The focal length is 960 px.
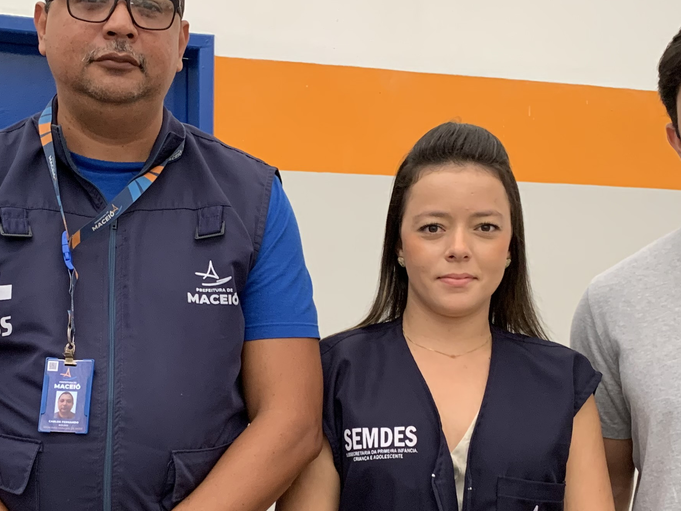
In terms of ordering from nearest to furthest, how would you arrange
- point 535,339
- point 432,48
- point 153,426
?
point 153,426, point 535,339, point 432,48

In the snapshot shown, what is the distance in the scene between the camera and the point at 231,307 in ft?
5.10

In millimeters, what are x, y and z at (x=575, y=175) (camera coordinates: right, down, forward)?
(820, -277, 3533)

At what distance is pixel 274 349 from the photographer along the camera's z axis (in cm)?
158

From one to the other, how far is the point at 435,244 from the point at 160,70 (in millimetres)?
533

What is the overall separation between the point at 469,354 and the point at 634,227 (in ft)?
6.92

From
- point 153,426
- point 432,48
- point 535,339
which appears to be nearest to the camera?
point 153,426

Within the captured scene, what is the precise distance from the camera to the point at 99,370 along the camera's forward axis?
4.74 ft

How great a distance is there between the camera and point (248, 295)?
1.61 meters

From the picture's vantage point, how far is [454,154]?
5.48ft

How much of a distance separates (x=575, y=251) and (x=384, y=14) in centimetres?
107

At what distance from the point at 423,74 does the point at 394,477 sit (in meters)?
2.02

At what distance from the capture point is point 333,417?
1.60 meters

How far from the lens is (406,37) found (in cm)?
328

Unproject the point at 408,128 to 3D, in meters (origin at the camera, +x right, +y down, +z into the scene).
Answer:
(0.22, -0.42, 3.27)

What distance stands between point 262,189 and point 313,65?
156 centimetres

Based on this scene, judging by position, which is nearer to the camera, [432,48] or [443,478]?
[443,478]

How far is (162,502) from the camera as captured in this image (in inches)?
56.8

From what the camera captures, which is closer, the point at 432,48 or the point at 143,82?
the point at 143,82

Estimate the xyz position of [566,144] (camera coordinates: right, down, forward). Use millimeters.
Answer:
(781, -383, 3510)

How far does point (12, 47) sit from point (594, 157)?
6.65 feet

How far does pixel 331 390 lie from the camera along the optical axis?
1.62 metres

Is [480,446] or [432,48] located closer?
[480,446]
